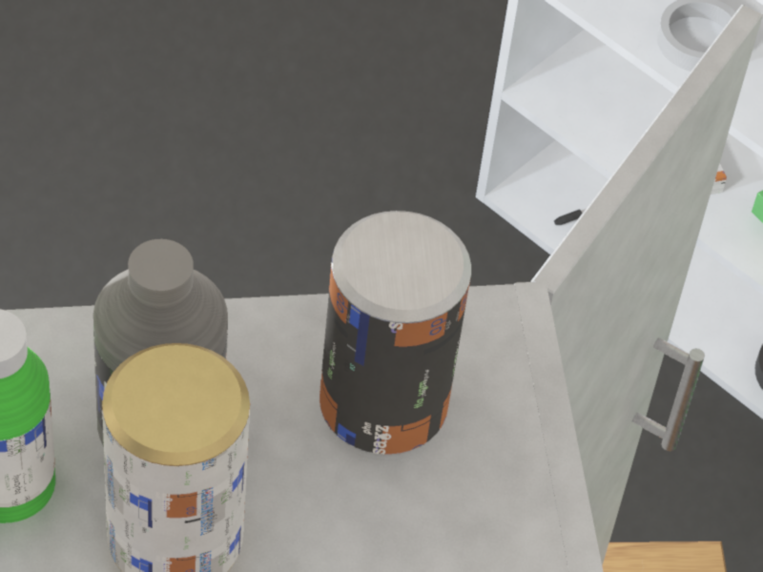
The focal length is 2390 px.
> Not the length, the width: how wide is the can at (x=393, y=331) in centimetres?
6.4 centimetres
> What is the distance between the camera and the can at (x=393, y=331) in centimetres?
It's roughly 111.4 centimetres from the lens.
